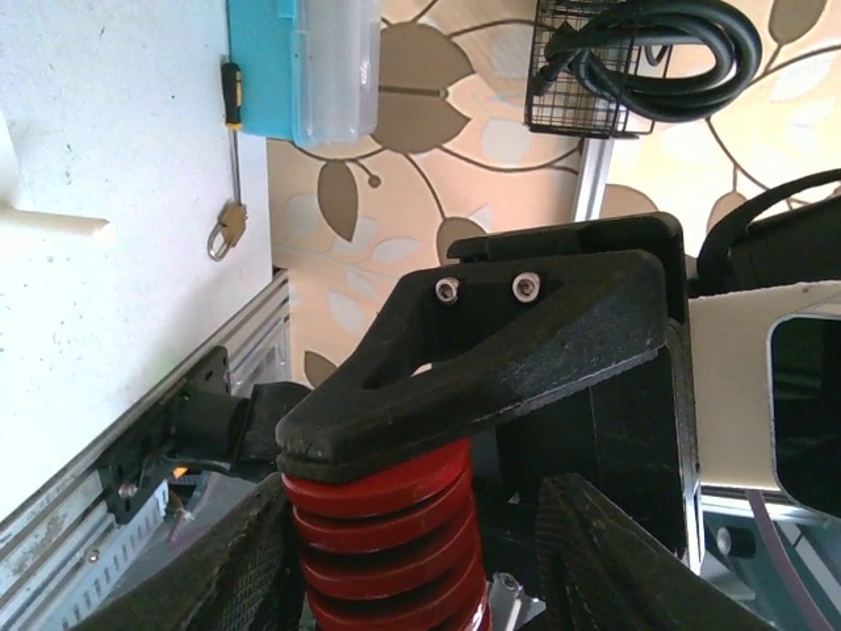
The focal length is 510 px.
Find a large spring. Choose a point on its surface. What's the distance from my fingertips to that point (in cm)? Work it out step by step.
Where the fingertips would meet: pixel (432, 502), depth: about 9.5 cm
Large spring: pixel (392, 546), depth: about 7.6 cm
Ahead = object depth - fingertip depth = 7.6 - 9.5 = -1.9 cm
Right of the fingertips: about -0.6 cm
Down from the fingertips: about 0.0 cm
Total distance = sqrt(ahead^2 + right^2 + down^2) = sqrt((-1.9)^2 + (-0.6)^2 + 0.0^2) = 2.0 cm
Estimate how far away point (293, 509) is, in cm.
7.8
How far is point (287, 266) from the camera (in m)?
0.760
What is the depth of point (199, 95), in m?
0.467
